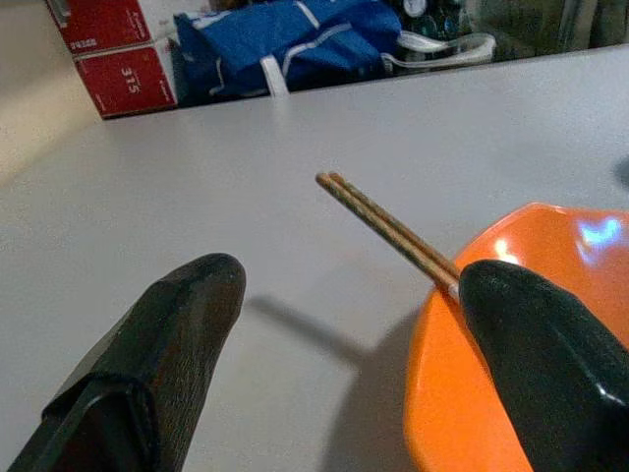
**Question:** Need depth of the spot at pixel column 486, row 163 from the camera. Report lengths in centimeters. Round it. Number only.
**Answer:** 38

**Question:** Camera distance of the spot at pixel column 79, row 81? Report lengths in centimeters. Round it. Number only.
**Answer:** 71

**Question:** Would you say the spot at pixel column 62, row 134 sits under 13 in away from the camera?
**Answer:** No.

